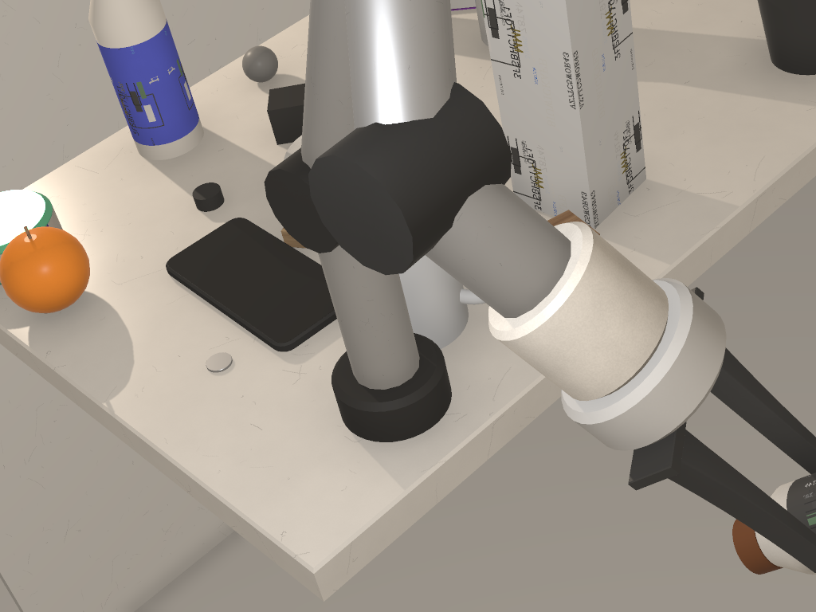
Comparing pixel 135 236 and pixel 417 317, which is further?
pixel 135 236

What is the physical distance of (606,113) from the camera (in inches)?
37.18

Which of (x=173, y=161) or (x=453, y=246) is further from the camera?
(x=173, y=161)

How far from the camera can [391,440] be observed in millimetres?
853

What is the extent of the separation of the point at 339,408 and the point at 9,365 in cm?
90.0

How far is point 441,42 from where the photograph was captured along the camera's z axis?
0.54 meters

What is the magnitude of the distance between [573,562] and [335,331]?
1025mm

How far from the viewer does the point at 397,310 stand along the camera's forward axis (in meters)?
0.82

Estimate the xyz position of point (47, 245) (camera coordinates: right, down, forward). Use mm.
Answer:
(-260, -43, 995)

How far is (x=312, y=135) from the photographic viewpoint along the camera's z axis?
2.359 ft

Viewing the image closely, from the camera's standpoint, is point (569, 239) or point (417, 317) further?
point (417, 317)

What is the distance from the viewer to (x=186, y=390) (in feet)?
3.06

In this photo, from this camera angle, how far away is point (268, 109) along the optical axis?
112.8 centimetres

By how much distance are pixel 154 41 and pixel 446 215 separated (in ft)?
2.09

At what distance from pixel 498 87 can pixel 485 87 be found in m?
0.20

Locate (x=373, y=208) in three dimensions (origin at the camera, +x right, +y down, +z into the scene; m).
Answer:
(-0.013, -0.037, 0.523)

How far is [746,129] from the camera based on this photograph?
104.1cm
